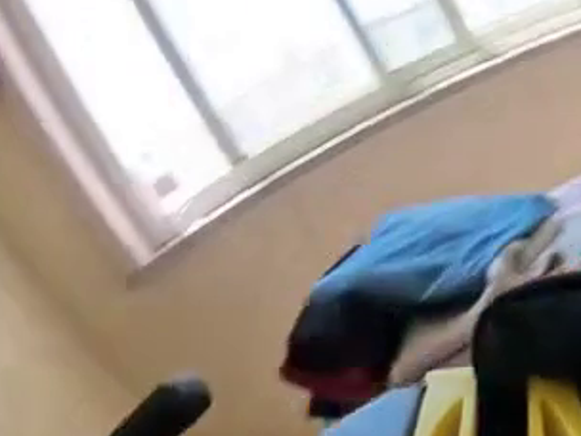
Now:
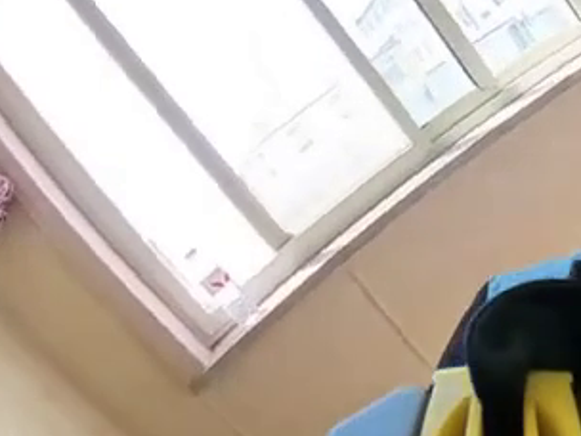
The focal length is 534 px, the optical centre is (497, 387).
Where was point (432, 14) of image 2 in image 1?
out of view
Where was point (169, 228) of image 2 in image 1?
[133, 131]
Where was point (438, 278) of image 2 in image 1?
[376, 219]
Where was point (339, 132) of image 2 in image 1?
[311, 65]
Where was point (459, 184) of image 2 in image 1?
[413, 130]
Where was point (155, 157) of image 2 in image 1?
[132, 62]
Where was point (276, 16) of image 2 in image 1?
out of view
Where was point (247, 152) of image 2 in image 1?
[219, 69]
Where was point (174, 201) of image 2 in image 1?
[143, 106]
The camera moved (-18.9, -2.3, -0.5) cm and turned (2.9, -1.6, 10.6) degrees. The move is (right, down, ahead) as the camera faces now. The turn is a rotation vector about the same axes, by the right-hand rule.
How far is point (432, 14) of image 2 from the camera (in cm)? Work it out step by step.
In image 1: out of view, so can't triangulate
Depth ≈ 128.4 cm
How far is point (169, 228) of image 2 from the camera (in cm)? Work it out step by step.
In image 1: (133, 131)
Lens distortion: too large to triangulate
Depth ≈ 118.3 cm
